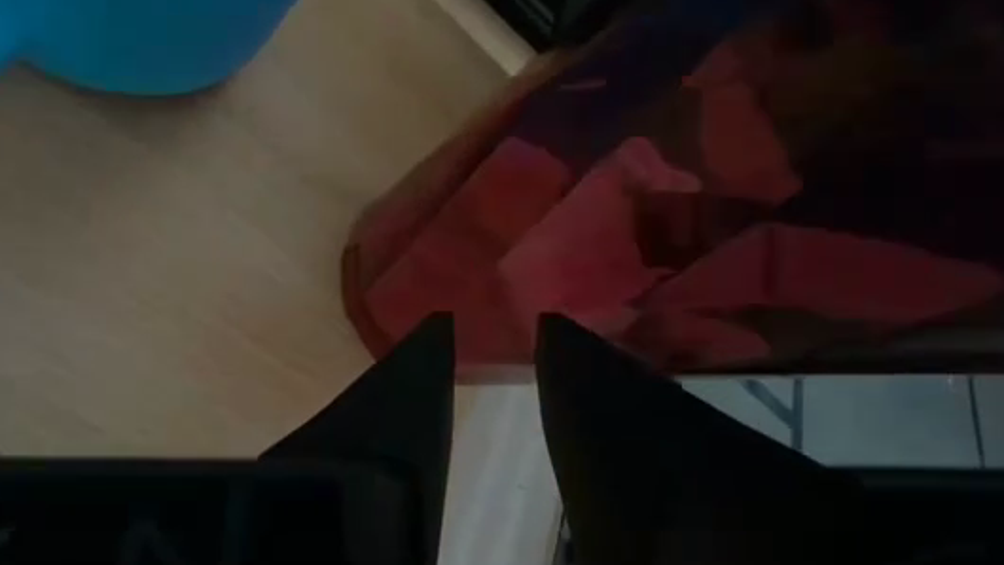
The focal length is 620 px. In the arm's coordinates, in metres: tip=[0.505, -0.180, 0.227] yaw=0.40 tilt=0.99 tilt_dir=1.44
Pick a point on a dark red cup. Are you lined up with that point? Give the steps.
Dark red cup: pixel (743, 179)
Spot straight below the gripper: (297, 415)
Error right in the image ≈ 0.011 m
Error up in the image ≈ 0.018 m
Image right, in the arm's axes = (cos(yaw), sin(yaw)) = (cos(0.40), sin(0.40)) = (0.921, 0.389)
Image up, in the arm's axes = (-sin(yaw), cos(yaw)) = (-0.389, 0.921)
Move = error right × image right + error up × image up = 0.011 × (0.921, 0.389) + 0.018 × (-0.389, 0.921) = (0.003, 0.021) m
Target = tip + move = (0.505, -0.180) + (0.003, 0.021) = (0.508, -0.159) m
Distance to move = √(0.003² + 0.021²) = 0.021 m
Lined up (within 0.02 m)? 0.021 ≥ 0.02, so no
